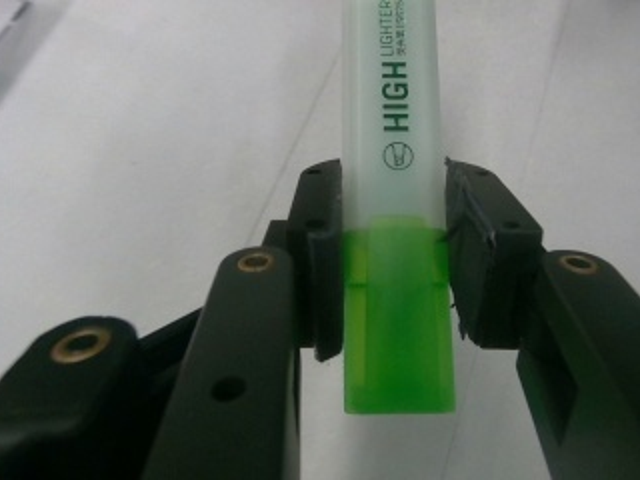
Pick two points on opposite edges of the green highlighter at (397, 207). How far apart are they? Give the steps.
Real size ≈ 2.1 cm
Edges: (345, 207), (443, 207)
Size in pixels = 443 - 345 = 98 px
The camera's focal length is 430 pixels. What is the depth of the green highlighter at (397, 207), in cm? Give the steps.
Distance from the camera = focal length × real size / size in pixels = 430 × 2.1 / 98 = 9.2 cm
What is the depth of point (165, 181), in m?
0.173
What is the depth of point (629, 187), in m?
0.163
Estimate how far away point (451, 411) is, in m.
0.086
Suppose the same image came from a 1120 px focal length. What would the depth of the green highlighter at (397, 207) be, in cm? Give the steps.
Distance from the camera = focal length × real size / size in pixels = 1120 × 2.1 / 98 = 24.0 cm
